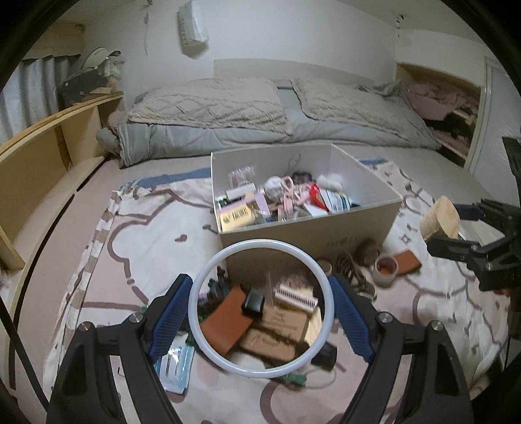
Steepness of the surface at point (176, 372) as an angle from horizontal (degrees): 6
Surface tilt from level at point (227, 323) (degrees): 19
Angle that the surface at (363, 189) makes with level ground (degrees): 89
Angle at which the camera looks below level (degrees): 39
